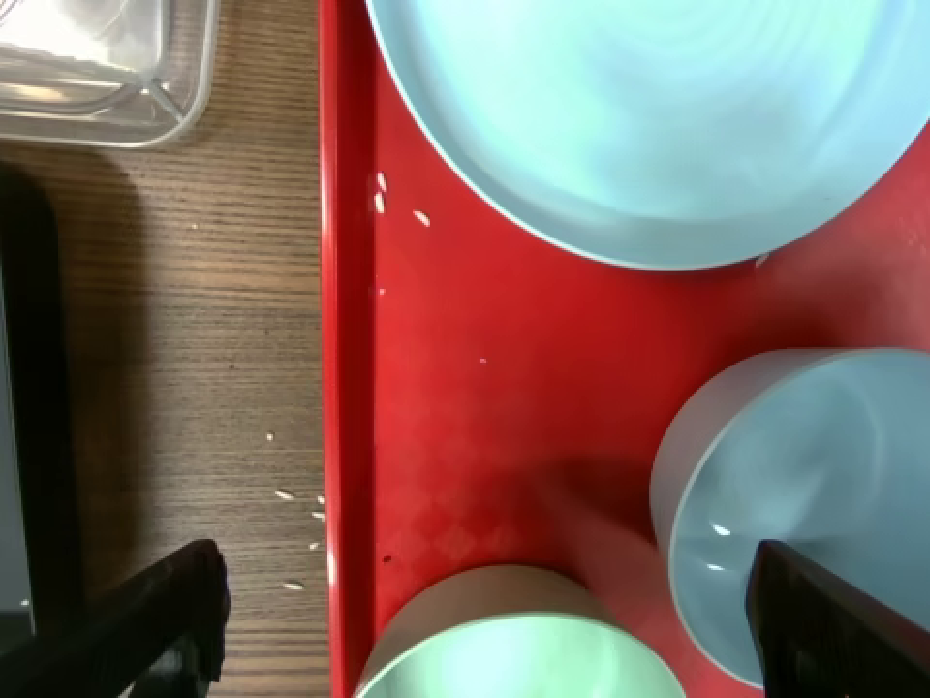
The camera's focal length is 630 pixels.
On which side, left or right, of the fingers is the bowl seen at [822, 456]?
Right.

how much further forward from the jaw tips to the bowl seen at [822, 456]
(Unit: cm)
~12.5cm.

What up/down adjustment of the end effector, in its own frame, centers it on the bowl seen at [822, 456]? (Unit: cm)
6.8cm down.

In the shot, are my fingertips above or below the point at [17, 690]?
Above.

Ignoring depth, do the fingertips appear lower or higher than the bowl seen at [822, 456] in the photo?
Lower.

